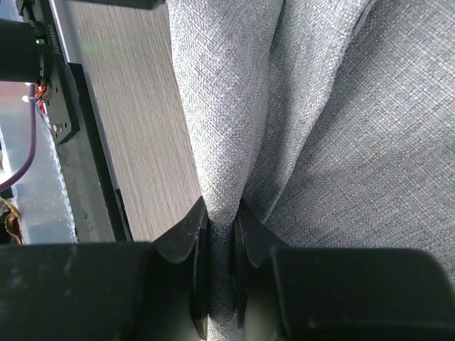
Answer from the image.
> What is the Euclidean distance from the gripper fingertips to the cloth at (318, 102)?
7.2 cm
